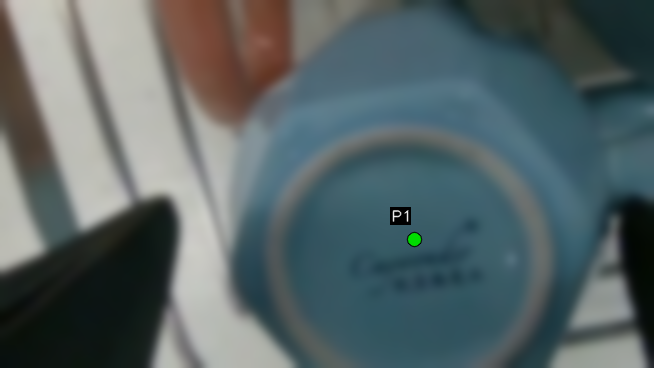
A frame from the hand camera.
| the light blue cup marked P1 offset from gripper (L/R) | right: 0.4 cm |
